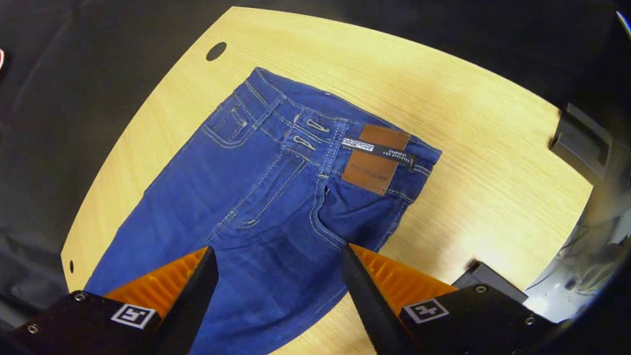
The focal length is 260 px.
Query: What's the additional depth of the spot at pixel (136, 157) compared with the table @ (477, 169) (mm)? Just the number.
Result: 229
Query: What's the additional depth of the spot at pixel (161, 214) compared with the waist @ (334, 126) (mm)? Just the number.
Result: 101
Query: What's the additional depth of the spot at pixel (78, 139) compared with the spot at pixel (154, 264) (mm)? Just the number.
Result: 88
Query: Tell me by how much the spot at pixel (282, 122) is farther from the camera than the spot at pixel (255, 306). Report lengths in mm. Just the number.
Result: 63
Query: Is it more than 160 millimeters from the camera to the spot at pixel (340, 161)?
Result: yes
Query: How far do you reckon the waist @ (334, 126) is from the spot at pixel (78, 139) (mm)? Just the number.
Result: 587
